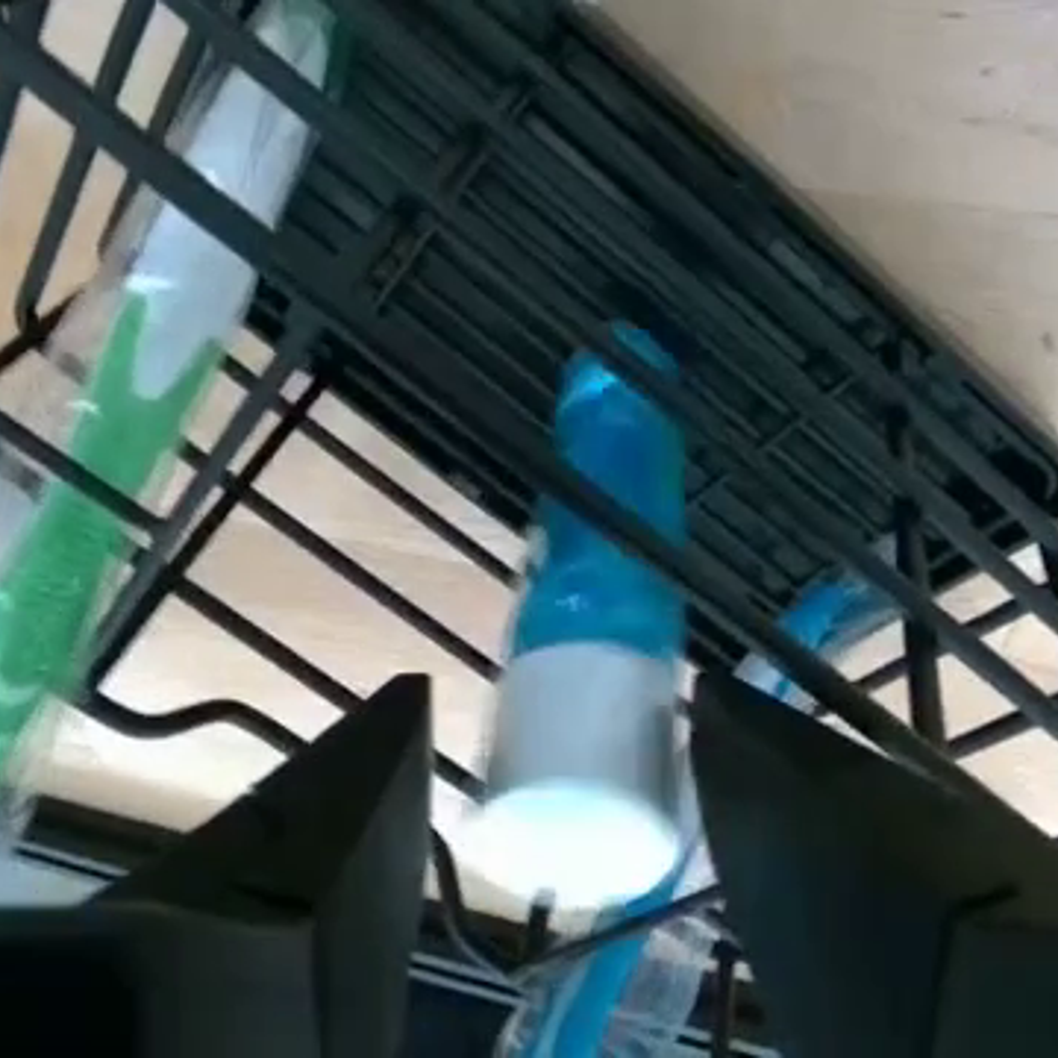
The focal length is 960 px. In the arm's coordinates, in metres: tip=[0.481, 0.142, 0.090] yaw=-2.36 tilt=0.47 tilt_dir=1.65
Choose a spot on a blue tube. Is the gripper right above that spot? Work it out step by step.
Blue tube: pixel (583, 648)
Spot straight below the gripper: (557, 704)
Error right in the image ≈ 0.003 m
Error up in the image ≈ 0.007 m
Image right, in the arm's axes = (cos(yaw), sin(yaw)) = (cos(-2.36), sin(-2.36)) = (-0.710, -0.704)
Image up, in the arm's axes = (-sin(yaw), cos(yaw)) = (0.704, -0.710)
Move = error right × image right + error up × image up = 0.003 × (-0.710, -0.704) + 0.007 × (0.704, -0.710) = (0.003, -0.007) m
New position = tip + move = (0.481, 0.142) + (0.003, -0.007) = (0.484, 0.135) m
Distance to move = √(0.003² + (-0.007)²) = 0.008 m
Lined up (within 0.02 m)? 0.008 < 0.02, so yes
